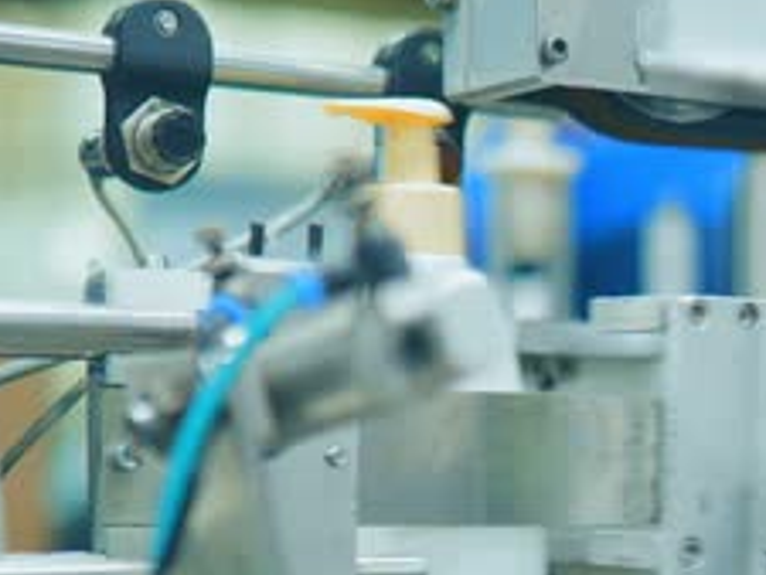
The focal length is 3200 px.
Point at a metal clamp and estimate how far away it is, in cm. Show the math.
Location: (154, 93)
Opposite edges: (151, 188), (161, 1)
Span in the image = sqrt((161 - 151)**2 + (188 - 1)**2) = 187 px
True span ~ 7.3 cm
Distance = focal length * true span / span in the image = 3200 * 7.3 / 187 = 124.9 cm
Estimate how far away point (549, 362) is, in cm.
125.9
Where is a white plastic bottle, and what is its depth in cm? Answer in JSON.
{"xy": [454, 556], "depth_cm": 120.4}
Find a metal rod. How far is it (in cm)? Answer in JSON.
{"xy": [100, 56], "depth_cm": 123.7}
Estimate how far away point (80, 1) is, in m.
1.536
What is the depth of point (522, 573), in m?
1.221
